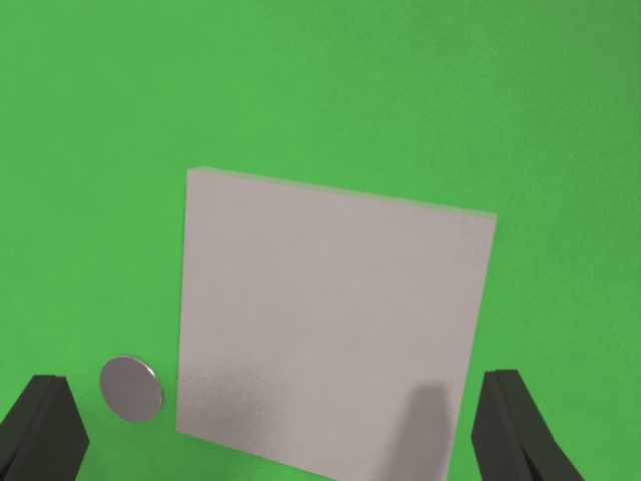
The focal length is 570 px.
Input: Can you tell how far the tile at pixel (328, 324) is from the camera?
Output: 162 millimetres
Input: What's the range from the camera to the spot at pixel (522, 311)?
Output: 154 millimetres
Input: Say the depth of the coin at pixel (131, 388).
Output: 199 millimetres
